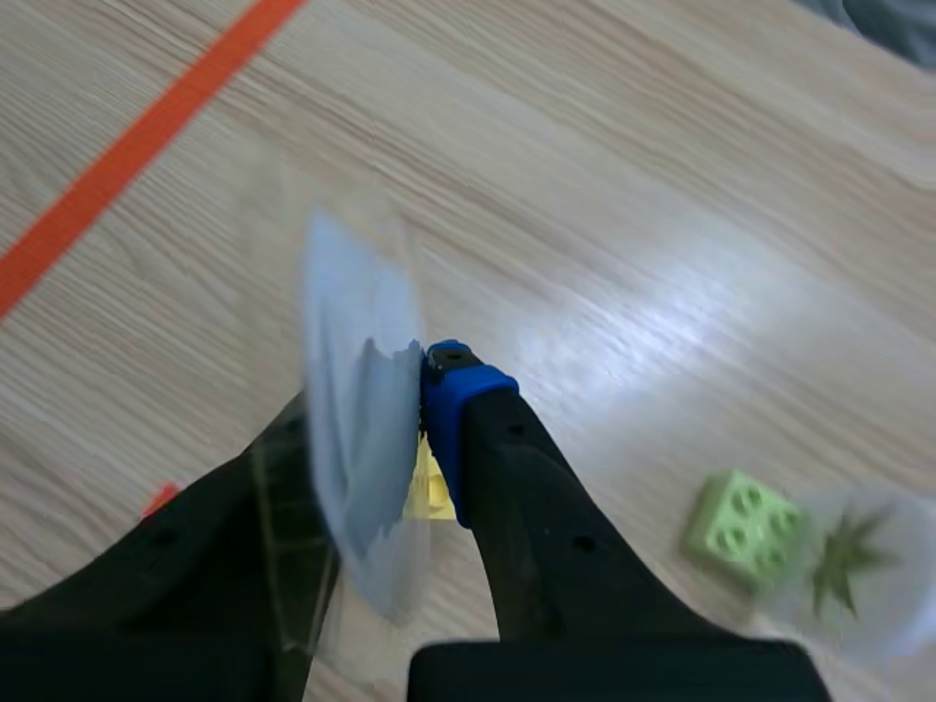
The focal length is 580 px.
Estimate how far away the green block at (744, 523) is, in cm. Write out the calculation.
Physical size ≈ 4.0 cm
Edges: (717, 569), (767, 486)
Size in pixels = √((767 - 717)² + (569 - 486)²) = 97 px
Depth = focal length × physical size / size in pixels = 580 × 4.0 / 97 = 23.9 cm
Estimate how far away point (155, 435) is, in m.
0.227
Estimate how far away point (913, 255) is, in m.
0.285
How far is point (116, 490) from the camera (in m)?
0.220
